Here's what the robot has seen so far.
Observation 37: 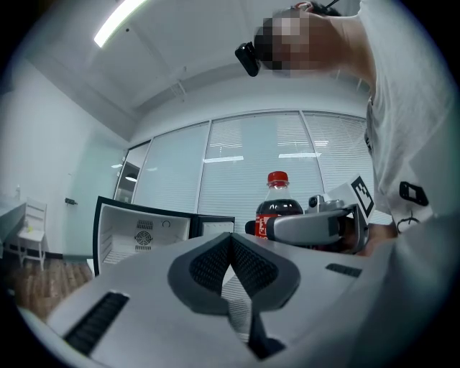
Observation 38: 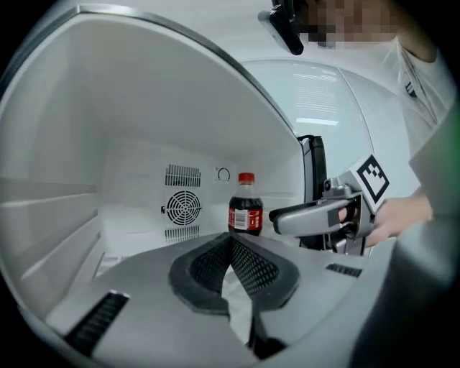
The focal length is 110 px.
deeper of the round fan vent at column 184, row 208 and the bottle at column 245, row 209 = the round fan vent
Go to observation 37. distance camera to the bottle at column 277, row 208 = 11 cm
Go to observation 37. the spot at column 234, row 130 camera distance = 115 cm
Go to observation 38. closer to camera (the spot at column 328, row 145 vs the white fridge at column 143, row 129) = the white fridge at column 143, row 129
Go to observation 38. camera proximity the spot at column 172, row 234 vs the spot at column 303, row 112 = the spot at column 172, row 234
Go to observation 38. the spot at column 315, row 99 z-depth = 61 cm
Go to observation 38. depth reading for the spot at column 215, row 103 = 11 cm
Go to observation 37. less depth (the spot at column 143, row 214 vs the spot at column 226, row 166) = the spot at column 143, row 214
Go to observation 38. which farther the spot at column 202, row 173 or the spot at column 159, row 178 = the spot at column 202, row 173
